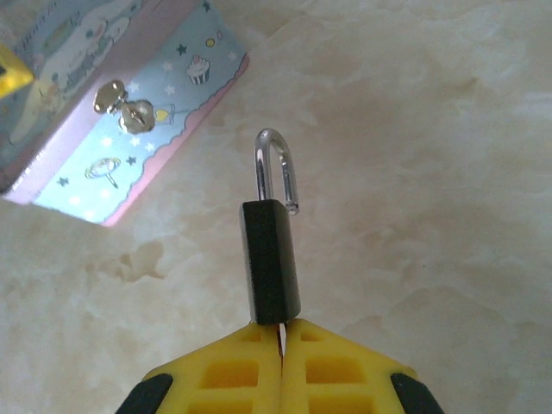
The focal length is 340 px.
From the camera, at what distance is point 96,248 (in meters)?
0.254

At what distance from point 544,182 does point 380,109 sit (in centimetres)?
8.5

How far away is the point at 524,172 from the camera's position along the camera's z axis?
14.8cm

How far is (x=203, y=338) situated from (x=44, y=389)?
13.6cm

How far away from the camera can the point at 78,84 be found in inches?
7.62

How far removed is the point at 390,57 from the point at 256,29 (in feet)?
0.363

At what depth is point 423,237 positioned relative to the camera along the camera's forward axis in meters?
0.158

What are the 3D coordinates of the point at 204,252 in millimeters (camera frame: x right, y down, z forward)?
(-44, 26, 210)

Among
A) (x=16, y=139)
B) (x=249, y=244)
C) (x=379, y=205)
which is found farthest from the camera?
(x=16, y=139)

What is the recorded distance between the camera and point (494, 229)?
0.146 meters

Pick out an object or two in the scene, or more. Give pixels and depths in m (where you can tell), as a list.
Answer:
- padlock (270, 259): 0.080 m
- key (280, 335): 0.081 m
- silvery shackle (277, 168)

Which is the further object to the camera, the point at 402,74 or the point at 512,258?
the point at 402,74

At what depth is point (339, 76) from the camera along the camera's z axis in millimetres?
208

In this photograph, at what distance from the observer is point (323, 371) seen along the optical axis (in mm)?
72

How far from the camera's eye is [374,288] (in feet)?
0.525

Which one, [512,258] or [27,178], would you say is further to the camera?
[27,178]

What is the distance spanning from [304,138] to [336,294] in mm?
94

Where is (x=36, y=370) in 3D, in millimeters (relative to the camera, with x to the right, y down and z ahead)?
(-172, 115, 241)
